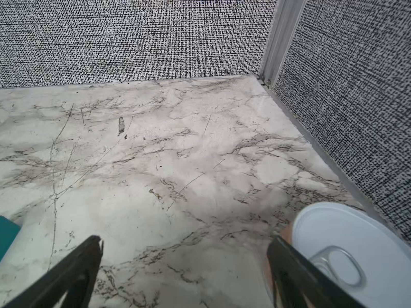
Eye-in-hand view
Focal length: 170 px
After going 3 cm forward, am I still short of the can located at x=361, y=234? No
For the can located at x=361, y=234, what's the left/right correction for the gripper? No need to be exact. Right 4 in
